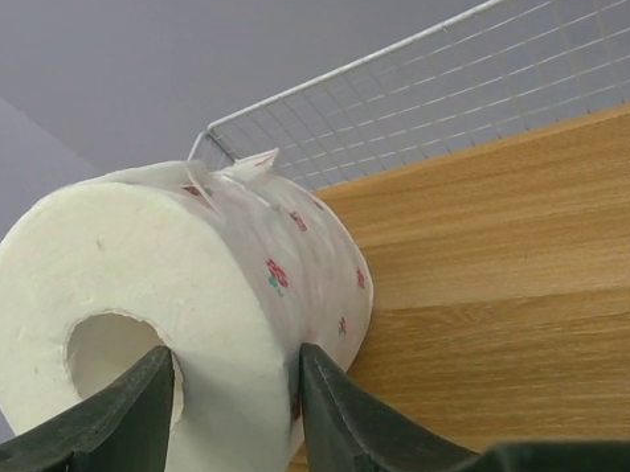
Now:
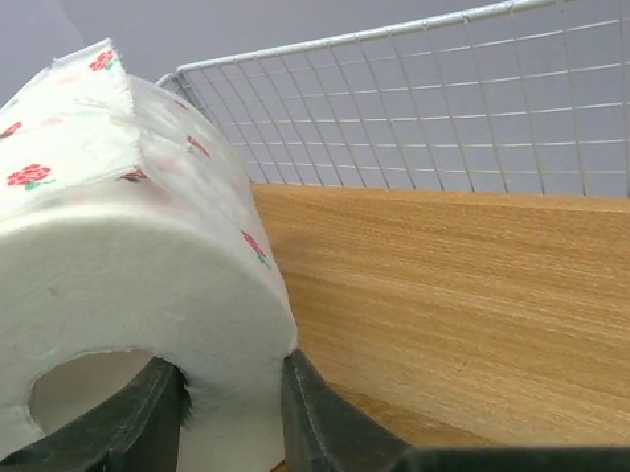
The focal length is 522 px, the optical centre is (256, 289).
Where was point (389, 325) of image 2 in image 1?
[458, 253]
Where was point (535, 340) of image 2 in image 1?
[568, 223]
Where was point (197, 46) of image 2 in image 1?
[163, 112]
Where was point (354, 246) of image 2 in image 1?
[401, 213]
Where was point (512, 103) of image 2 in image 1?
[490, 74]
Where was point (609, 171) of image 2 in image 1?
[570, 99]
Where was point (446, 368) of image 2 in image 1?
[515, 263]
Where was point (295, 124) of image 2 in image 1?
[319, 140]
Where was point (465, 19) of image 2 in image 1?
[443, 28]
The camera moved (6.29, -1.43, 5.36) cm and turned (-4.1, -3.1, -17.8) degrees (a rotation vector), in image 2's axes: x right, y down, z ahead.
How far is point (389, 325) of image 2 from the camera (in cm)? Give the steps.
Match in image 1: (458, 253)
Lens distortion: small
With the camera's turn undone = (458, 253) rotated by (4.1, 3.1, 17.8) degrees = (499, 284)
Parallax in x = 499 - 389 = 110 px
Pixels from centre = 499 - 256 = 243 px
Depth = (focal length · move right - pixels from centre · move ahead) / parallax = (522 · 6.29 - 243 · 5.36) / 110 = (3283.38 - 1302.48) / 110 = 1980.9 / 110 = 18.0 cm
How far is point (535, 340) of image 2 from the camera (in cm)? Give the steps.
Match in image 1: (568, 223)
Lens distortion: small
With the camera's turn undone = (568, 223) rotated by (4.1, 3.1, 17.8) degrees = (620, 290)
Parallax in x = 620 - 535 = 85 px
Pixels from centre = 620 - 256 = 364 px
Depth = (focal length · move right - pixels from centre · move ahead) / parallax = (522 · 6.29 - 364 · 5.36) / 85 = (3283.38 - 1951.04) / 85 = 1332.34 / 85 = 15.7 cm
